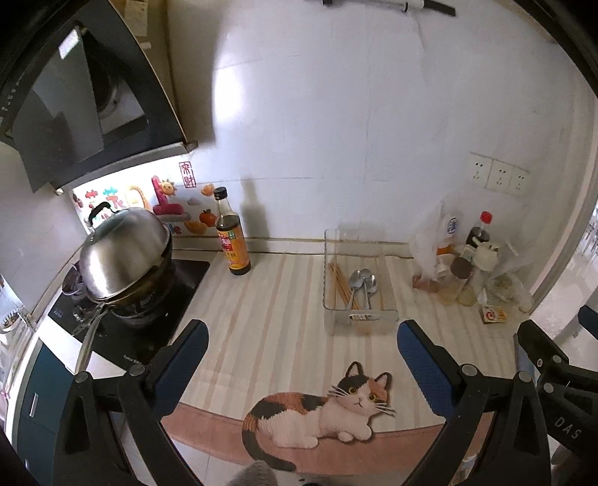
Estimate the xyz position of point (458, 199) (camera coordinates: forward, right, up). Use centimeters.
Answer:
(45.3, 38.8, 11.1)

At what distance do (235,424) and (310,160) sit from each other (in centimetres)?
52.2

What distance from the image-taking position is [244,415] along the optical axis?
0.292 meters

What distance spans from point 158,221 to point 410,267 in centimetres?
63.3

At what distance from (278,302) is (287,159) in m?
0.312

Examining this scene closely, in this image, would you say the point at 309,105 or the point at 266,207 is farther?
the point at 266,207

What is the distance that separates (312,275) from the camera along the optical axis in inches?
21.68

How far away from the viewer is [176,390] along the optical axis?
2.73 inches

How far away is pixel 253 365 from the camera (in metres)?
0.372

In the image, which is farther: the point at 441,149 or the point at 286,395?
the point at 441,149

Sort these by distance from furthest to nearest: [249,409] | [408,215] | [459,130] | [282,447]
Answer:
[408,215] → [459,130] → [249,409] → [282,447]

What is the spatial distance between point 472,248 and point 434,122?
278mm

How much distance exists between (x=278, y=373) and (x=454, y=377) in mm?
363

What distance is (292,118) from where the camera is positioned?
1.341ft

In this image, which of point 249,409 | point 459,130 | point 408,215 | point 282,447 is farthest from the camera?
point 408,215

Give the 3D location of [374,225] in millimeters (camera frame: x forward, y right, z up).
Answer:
(542, 184, 45)

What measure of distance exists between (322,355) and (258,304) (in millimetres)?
184

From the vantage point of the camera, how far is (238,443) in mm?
250

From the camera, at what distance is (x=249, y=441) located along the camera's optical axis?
0.255 m

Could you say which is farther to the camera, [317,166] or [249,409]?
[317,166]

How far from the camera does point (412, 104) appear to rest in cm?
34.9

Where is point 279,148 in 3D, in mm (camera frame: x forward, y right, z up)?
(453, -40, 198)

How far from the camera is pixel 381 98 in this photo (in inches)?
14.01
